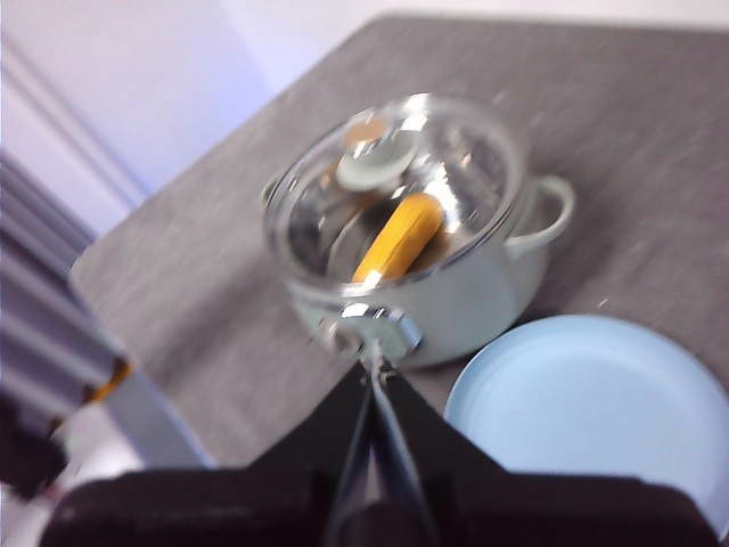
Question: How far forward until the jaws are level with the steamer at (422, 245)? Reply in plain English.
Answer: Approx. 35.7 centimeters.

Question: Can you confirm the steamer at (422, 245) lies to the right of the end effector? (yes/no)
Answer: Yes.

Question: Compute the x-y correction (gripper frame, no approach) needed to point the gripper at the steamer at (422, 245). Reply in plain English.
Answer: Move 4.8 centimeters right and 8.4 centimeters down.

